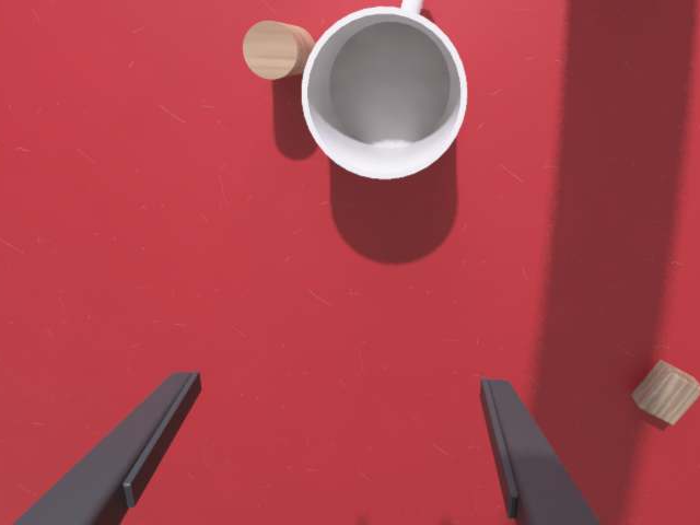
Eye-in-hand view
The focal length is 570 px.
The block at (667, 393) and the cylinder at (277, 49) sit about 36 cm from each other.
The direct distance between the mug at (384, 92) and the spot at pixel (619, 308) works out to 23 cm.
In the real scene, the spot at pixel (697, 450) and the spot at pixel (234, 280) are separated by 39 cm, point to point.
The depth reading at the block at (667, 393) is 41 cm.
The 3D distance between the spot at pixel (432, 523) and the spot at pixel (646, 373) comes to 22 cm.
